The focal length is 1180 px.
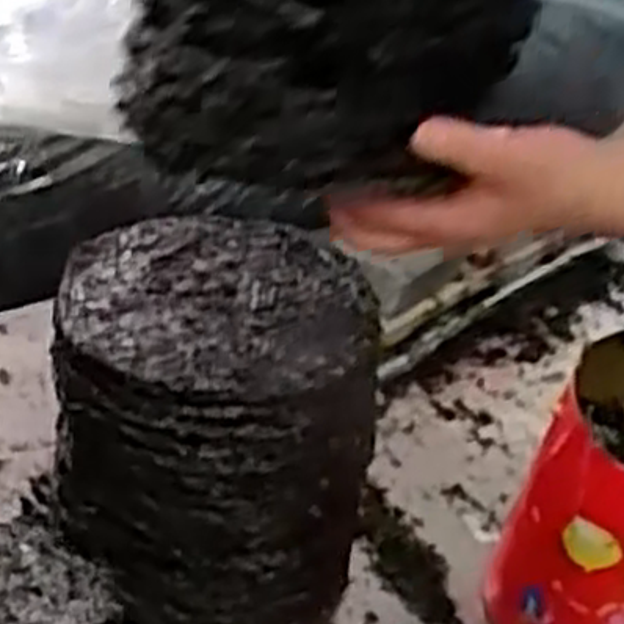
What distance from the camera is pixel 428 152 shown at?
598 millimetres

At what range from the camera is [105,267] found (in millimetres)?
764

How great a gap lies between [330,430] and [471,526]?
0.785ft

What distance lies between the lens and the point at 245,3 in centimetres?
55.3

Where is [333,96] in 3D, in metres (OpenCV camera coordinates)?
(0.009, -0.104, 0.575)

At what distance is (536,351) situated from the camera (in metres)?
1.097

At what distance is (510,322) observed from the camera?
3.637 ft

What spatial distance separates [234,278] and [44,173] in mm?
403

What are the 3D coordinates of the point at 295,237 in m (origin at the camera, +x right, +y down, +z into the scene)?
(-0.012, -0.051, 0.809)

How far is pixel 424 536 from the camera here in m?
0.877

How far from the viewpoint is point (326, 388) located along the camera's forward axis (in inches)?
27.07

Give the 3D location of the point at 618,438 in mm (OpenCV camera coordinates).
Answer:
(195, 82, 784)

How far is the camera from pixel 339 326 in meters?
0.733

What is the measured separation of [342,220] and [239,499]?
0.181m

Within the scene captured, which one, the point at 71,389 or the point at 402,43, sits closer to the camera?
the point at 402,43

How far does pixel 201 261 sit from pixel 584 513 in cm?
28.7

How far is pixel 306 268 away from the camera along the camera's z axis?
77.8 cm

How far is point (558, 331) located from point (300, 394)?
0.504 m

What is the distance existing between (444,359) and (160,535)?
0.409 metres
